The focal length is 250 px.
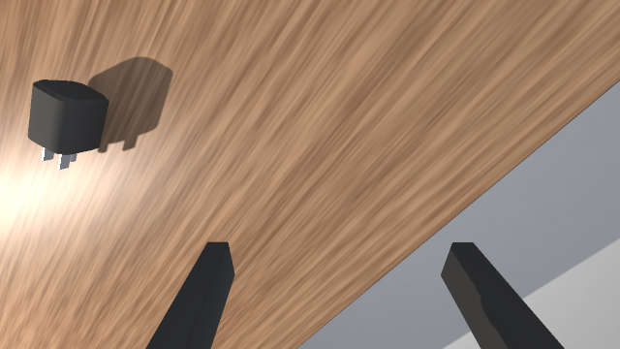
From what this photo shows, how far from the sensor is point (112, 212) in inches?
8.29

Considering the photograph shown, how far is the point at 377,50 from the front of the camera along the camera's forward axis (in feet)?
0.47

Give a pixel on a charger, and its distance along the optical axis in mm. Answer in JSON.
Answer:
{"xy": [66, 119], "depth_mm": 155}

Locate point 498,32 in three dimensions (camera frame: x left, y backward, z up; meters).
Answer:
(-0.100, -0.132, 0.076)

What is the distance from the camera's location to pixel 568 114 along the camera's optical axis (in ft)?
0.45

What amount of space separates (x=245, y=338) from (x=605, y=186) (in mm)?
1372

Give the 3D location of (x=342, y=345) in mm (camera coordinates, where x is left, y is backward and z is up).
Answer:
(-180, -1376, -949)

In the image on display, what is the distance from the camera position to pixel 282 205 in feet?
0.60

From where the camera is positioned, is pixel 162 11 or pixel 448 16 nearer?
pixel 448 16

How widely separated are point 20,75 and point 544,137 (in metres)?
0.36

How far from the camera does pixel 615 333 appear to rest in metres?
1.10

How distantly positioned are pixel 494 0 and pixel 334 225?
158 millimetres

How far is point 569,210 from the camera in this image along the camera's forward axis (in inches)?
38.54

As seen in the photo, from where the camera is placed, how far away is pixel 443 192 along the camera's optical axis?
16.2 cm

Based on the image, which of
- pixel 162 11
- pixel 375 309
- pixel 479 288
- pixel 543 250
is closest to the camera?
pixel 479 288

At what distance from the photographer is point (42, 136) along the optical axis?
15.8 centimetres

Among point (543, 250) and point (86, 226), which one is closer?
point (86, 226)

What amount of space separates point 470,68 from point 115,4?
22.0cm
